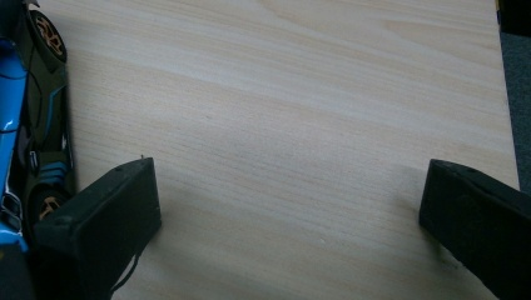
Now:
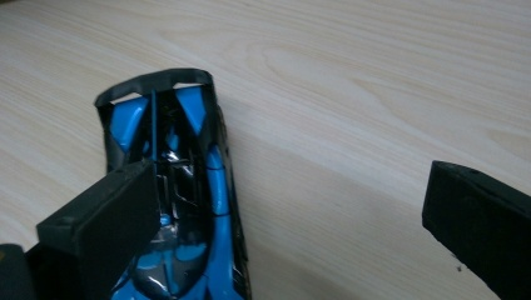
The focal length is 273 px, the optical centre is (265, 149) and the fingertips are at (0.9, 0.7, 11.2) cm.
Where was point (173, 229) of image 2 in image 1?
out of view
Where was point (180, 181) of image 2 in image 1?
out of view
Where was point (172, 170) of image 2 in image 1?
out of view
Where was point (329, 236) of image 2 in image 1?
[195, 154]
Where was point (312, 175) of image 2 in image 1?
[176, 88]
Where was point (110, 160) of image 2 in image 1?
out of view
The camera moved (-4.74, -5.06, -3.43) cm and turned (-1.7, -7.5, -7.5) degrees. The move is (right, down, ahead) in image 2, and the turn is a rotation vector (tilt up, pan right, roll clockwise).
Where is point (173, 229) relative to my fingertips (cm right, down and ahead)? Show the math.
Match in image 1: out of view, so can't triangulate
Estimated depth ≈ 12.5 cm
Right of the camera = (x − centre x) × depth / focal length = (173 − 265) × 12.5 / 273 = -4.2 cm
Down from the camera = (y − centre y) × depth / focal length = (229 − 149) × 12.5 / 273 = 3.7 cm
Offset = (right, down, depth) − fingertips = (-4.2, 3.7, 12.5) − (0.9, 0.7, 11.2) = (-5.1, 3.0, 1.3) cm
Would the fingertips close on that exact spot? no
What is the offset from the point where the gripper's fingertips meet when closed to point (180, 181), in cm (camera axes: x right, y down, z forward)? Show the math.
Match in image 1: out of view, so can't triangulate
Estimated depth ≈ 13.4 cm
Right of the camera = (x − centre x) × depth / focal length = (180 − 265) × 13.4 / 273 = -4.2 cm
Down from the camera = (y − centre y) × depth / focal length = (181 − 149) × 13.4 / 273 = 1.6 cm
Offset = (right, down, depth) − fingertips = (-4.2, 1.6, 13.4) − (0.9, 0.7, 11.2) = (-5.1, 0.9, 2.2) cm
Would the fingertips close on that exact spot? no
